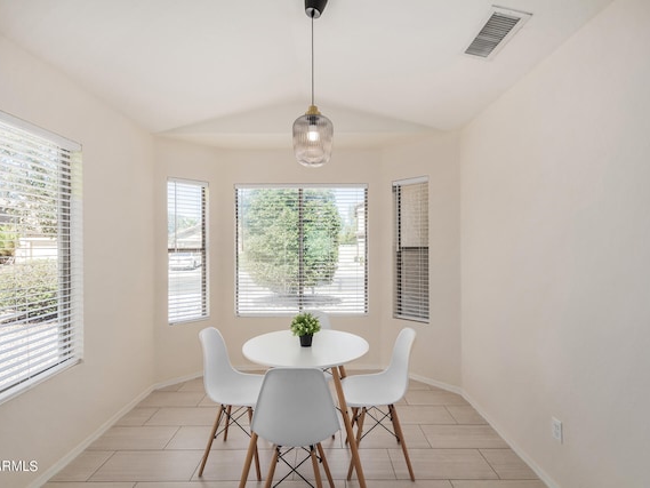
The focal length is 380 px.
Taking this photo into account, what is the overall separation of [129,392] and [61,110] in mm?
2296

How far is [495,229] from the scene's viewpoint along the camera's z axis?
2.96 m

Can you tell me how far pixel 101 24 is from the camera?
80.5 inches

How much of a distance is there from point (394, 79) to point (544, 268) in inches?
67.3

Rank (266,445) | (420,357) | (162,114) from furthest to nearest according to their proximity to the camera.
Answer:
(420,357) → (162,114) → (266,445)

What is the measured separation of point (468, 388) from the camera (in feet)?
11.2

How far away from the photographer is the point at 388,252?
4155 mm

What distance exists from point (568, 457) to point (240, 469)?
1904 millimetres

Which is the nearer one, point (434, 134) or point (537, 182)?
point (537, 182)

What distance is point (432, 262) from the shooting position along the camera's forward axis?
12.5ft

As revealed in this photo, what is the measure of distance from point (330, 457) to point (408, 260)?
2169 millimetres

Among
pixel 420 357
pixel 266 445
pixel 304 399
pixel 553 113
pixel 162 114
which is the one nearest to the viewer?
pixel 304 399

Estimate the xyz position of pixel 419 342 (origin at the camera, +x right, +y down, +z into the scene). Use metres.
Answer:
(0.97, 1.01, 3.88)

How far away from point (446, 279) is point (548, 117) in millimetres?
1818

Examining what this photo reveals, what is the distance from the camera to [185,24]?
2200mm

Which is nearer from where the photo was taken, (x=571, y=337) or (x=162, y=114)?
(x=571, y=337)

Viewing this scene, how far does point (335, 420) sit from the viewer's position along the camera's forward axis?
6.11 ft

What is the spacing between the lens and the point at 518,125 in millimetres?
2606

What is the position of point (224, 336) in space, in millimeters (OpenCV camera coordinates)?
(-1123, 1035, 4222)

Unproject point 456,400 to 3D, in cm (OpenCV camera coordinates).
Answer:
(119, 142, 342)

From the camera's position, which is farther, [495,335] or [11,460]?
[495,335]

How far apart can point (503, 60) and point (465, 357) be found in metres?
2.46

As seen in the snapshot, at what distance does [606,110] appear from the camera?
1807 mm
